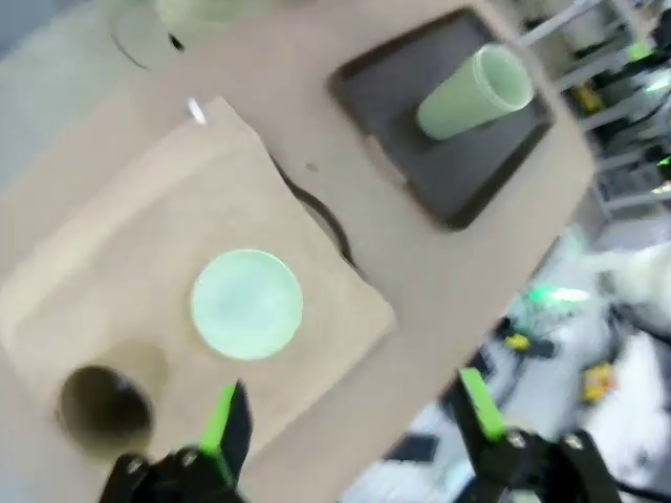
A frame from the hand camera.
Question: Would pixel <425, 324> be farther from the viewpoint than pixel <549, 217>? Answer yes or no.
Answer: no

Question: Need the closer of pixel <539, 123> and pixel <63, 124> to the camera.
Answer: pixel <539, 123>

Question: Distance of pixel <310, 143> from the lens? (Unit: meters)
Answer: 0.478 m

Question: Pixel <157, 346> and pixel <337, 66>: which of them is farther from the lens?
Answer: pixel <337, 66>

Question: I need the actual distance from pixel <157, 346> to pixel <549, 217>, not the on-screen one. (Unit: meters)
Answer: 0.666 m

